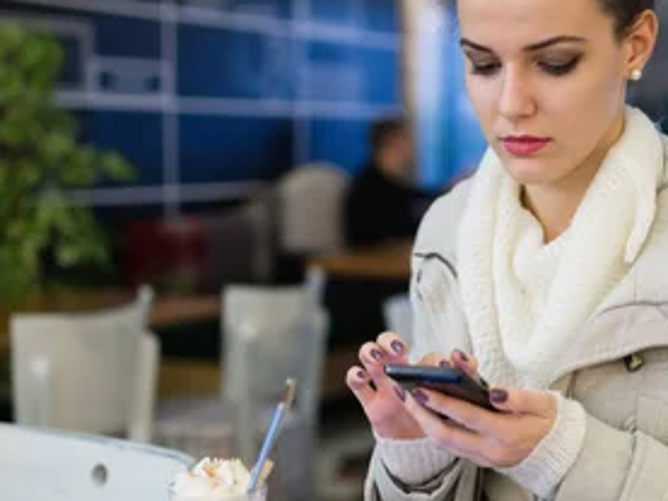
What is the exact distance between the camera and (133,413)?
11.7 feet

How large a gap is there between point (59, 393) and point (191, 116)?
142 inches

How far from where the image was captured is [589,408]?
1434mm

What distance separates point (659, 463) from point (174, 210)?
554cm

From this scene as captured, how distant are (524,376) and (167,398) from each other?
3247 millimetres

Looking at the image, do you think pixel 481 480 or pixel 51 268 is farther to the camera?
pixel 51 268

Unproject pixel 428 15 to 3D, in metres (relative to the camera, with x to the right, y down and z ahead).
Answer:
(0.61, -1.52, 8.76)

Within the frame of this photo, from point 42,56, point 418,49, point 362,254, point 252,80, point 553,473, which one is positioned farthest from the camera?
point 418,49

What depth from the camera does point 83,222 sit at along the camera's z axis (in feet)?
16.9

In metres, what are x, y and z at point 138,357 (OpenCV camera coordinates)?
(-0.51, 0.28, 3.58)

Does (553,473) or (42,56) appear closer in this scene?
(553,473)

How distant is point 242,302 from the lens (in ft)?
13.0

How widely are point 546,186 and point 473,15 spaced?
9.5 inches

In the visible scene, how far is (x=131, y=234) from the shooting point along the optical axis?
241 inches

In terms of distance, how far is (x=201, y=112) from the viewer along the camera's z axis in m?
6.86

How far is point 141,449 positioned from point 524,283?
0.55m

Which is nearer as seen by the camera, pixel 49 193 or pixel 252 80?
pixel 49 193

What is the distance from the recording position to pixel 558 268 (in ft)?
4.91

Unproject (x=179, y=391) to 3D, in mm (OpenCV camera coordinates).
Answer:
(-562, 518, 4990)

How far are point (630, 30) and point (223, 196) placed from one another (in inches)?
223

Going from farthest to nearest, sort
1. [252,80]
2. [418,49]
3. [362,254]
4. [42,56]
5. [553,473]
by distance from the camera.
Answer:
1. [418,49]
2. [252,80]
3. [362,254]
4. [42,56]
5. [553,473]

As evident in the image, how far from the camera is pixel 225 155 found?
23.1ft

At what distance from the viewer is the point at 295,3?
298 inches
